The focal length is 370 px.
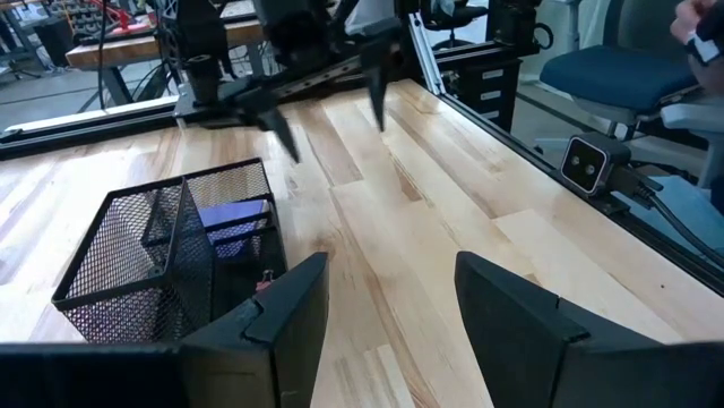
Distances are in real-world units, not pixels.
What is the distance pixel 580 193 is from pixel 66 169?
26.34 inches

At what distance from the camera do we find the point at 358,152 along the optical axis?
0.48 metres

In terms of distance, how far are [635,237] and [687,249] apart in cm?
3.4

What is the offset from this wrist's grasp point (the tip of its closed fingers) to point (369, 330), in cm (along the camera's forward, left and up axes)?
(15.2, 0.7, -6.9)

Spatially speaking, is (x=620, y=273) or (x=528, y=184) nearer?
(x=620, y=273)

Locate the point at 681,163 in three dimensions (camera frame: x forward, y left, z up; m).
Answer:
(1.660, -1.453, 0.198)

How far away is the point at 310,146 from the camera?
50.6 centimetres

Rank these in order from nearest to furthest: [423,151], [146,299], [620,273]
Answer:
1. [146,299]
2. [620,273]
3. [423,151]

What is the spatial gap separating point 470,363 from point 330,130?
1.287 ft

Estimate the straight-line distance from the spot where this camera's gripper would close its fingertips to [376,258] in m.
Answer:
0.21

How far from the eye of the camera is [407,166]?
0.44 metres

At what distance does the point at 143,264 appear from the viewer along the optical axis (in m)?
0.25

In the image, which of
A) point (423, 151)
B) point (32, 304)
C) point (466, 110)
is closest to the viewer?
point (32, 304)

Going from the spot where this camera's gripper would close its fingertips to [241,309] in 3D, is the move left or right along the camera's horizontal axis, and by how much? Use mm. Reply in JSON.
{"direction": "left", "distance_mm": 33}

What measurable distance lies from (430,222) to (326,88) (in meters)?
0.41

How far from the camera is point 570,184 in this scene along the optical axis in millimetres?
361

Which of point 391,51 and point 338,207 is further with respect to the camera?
point 338,207

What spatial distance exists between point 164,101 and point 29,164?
0.761 feet

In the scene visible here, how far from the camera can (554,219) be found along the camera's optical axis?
335mm

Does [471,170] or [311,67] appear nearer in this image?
[311,67]

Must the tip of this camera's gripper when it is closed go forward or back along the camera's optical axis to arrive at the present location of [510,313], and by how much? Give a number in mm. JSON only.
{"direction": "back", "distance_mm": 34}

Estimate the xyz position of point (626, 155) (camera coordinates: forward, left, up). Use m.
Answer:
(0.316, -0.228, 0.045)

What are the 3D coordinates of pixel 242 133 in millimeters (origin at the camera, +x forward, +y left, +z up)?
(571, 190, 115)

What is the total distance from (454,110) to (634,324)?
390 mm

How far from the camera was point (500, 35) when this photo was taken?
2.408 feet

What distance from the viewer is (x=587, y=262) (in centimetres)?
29.0

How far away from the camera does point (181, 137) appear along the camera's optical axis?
0.58 meters
